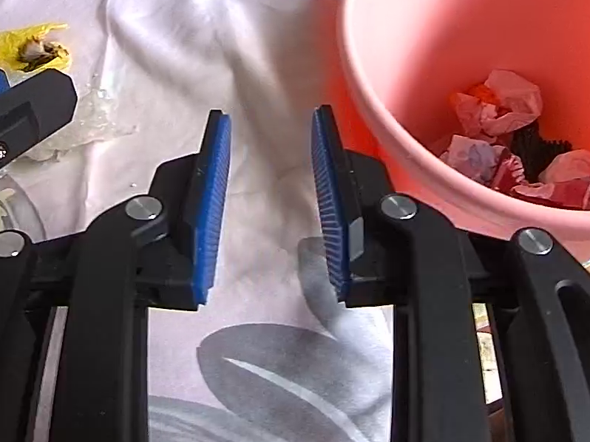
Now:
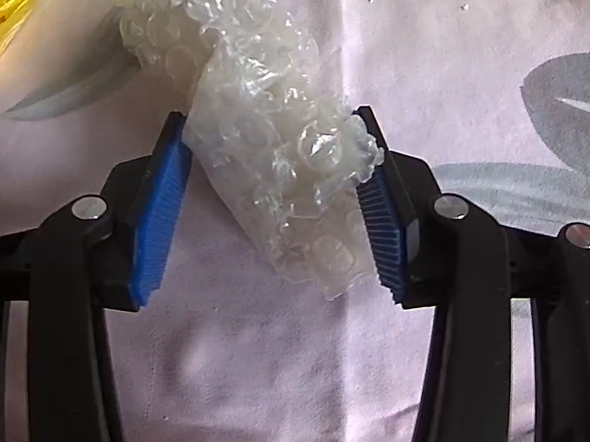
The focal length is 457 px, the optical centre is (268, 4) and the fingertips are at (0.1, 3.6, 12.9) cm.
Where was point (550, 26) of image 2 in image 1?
[231, 299]
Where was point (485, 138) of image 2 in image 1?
[164, 380]
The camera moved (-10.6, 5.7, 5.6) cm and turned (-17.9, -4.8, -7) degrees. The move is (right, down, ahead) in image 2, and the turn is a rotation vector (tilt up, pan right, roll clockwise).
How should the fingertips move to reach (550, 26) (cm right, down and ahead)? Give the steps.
Same point in image 1: (231, 299)
Lens distortion: too large to triangulate
Estimated depth: about 13.1 cm
Right of the camera: about 9.4 cm
Down from the camera: about 0.7 cm
Offset = (right, down, depth) - fingertips = (9.4, 0.7, 13.1) - (0.1, 3.6, 12.9) = (9.3, -2.9, 0.2) cm
If I closed now, would that point be between the fingertips? no
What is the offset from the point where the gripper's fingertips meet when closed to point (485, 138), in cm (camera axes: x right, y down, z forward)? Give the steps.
Same point in image 1: (164, 380)
Lens distortion: too large to triangulate
Estimated depth: about 11.8 cm
Right of the camera: about 6.3 cm
Down from the camera: about 3.9 cm
Offset = (right, down, depth) - fingertips = (6.3, 3.9, 11.8) - (0.1, 3.6, 12.9) = (6.2, 0.3, -1.1) cm
If I closed now, would that point be between the fingertips? no
